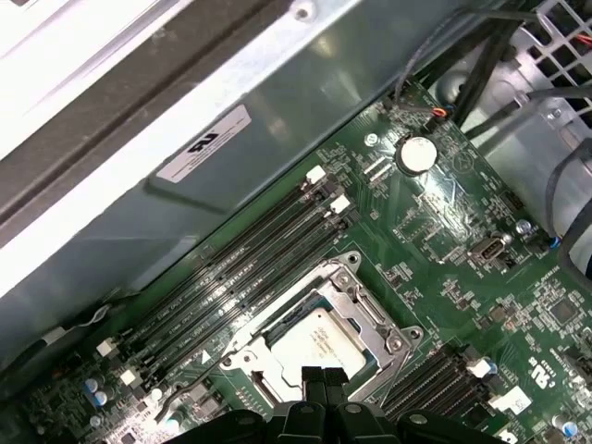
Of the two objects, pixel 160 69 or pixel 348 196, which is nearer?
pixel 160 69

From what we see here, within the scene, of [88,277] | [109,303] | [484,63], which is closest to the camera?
[88,277]

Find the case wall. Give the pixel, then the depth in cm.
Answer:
[278,140], 15.4 cm

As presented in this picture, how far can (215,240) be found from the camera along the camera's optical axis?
213mm

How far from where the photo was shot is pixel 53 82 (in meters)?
0.238

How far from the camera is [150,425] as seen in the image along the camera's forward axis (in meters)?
0.212

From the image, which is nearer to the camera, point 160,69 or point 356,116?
point 160,69

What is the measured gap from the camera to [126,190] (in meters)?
0.065

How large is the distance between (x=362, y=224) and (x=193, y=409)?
0.145 metres

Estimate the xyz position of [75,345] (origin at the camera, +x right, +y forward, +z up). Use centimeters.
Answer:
(-13.0, 21.5, -7.0)

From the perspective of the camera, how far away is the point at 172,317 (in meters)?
0.212

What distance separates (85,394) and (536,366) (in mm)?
263

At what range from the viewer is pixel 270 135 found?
14.0 cm

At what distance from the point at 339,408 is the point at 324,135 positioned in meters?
0.145

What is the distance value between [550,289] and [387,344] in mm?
101

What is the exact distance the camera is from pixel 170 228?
0.499 feet

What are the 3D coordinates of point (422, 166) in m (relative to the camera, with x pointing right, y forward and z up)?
(0.072, 0.206, 0.034)

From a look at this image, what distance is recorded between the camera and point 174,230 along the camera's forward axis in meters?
0.161
